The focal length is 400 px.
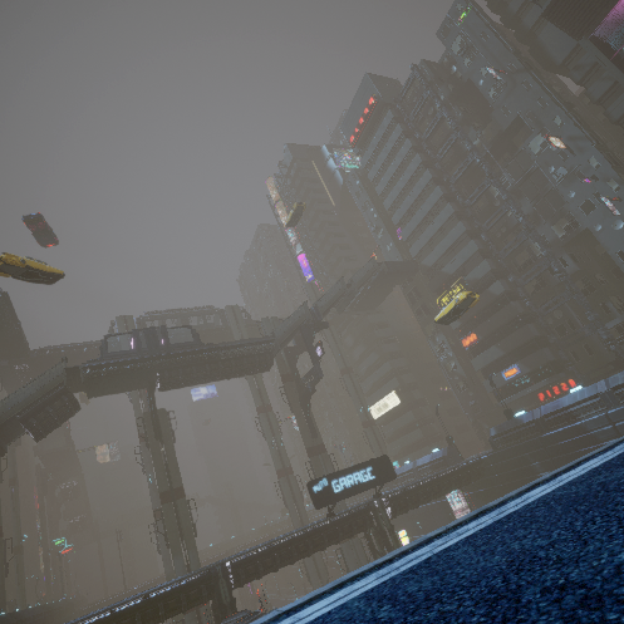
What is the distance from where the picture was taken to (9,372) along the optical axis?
160 feet

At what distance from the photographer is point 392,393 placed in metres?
66.3

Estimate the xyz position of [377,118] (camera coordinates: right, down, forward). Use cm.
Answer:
(966, -2843, 6226)

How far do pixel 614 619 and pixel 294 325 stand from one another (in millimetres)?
43681

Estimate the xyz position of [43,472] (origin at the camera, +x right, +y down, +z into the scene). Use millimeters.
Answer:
(-52490, 31615, 75522)

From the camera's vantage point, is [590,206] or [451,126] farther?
[451,126]

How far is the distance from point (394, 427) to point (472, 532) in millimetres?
66795

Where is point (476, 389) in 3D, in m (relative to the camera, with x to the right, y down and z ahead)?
(21.67, 10.50, 52.72)

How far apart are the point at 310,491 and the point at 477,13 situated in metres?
56.9

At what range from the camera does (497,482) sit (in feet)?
123

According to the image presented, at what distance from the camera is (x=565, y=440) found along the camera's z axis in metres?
32.0

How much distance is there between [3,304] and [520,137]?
58.7 meters

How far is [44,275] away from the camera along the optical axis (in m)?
27.8

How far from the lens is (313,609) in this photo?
147 inches

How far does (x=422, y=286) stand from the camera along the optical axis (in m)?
60.1

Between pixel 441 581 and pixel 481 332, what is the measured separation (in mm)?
50039

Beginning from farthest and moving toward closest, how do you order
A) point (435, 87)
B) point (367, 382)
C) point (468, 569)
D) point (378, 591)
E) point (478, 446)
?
point (367, 382), point (478, 446), point (435, 87), point (378, 591), point (468, 569)

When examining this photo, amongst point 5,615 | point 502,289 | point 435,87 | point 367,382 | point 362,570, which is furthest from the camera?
point 367,382

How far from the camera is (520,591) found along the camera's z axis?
7.52 ft

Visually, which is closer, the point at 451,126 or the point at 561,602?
the point at 561,602

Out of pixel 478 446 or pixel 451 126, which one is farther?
pixel 478 446

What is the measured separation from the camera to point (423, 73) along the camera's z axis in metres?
57.7

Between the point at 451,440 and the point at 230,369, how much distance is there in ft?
87.4
